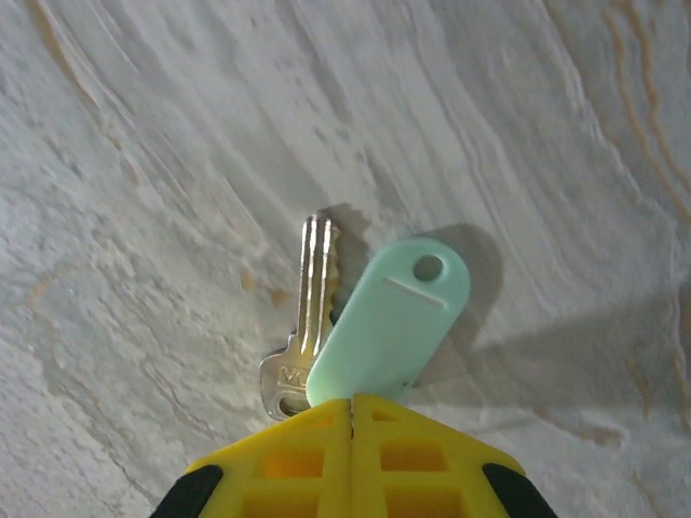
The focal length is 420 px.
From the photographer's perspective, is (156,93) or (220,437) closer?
(156,93)

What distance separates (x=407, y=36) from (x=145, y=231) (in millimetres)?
63

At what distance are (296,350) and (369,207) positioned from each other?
0.122 feet

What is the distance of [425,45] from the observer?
0.070 metres

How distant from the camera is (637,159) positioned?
2.96 inches

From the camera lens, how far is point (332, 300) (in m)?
0.091

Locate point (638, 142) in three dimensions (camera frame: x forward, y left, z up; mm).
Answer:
(74, -52, 21)

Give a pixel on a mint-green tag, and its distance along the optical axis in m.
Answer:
(394, 324), 0.088 m

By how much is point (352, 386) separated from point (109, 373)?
0.198ft

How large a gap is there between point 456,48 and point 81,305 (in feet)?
0.311

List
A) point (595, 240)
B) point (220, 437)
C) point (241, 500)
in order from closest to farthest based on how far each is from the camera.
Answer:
point (241, 500) → point (595, 240) → point (220, 437)

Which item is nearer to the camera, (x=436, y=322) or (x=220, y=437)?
(x=436, y=322)

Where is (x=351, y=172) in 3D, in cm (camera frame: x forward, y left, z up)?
(8.0, -0.1, 1.6)

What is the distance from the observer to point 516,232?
0.269 feet

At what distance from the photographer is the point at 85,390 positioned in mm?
105

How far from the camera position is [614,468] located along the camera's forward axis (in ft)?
0.342

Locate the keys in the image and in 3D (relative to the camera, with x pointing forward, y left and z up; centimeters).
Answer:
(308, 308), at (9.1, 0.8, -1.0)

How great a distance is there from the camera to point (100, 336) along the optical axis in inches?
3.87

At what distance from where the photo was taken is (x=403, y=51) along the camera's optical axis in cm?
7.1
